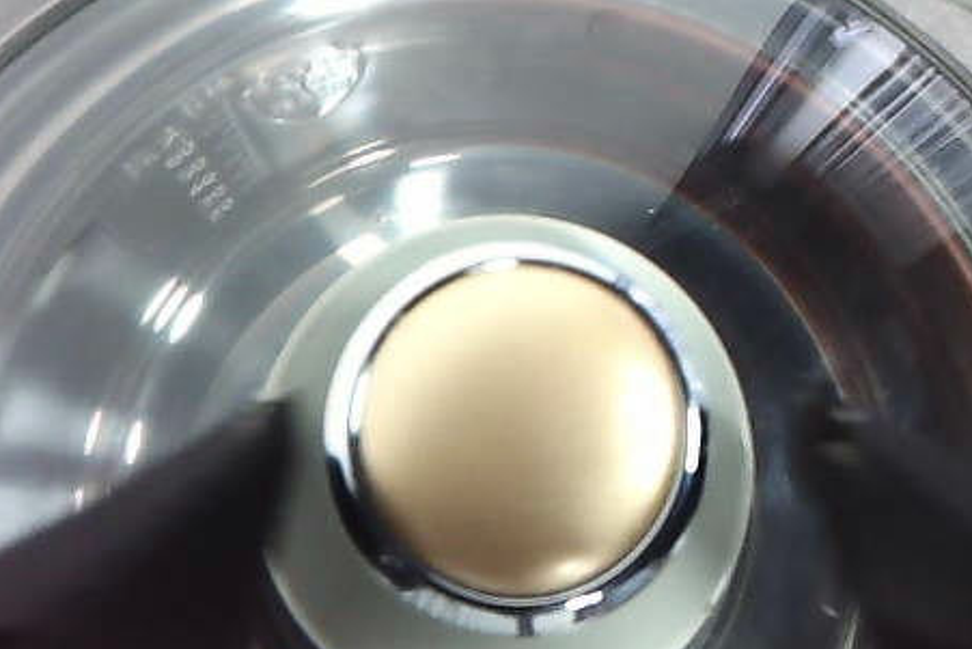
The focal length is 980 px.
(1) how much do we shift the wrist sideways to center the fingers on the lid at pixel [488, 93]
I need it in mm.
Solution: Maybe 13 mm left.
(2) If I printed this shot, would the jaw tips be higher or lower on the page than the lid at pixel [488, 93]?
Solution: In the shot, the jaw tips appear lower than the lid at pixel [488, 93].
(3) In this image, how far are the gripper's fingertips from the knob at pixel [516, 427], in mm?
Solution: approx 10 mm
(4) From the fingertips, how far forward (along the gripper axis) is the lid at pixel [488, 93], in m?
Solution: About 0.101 m.
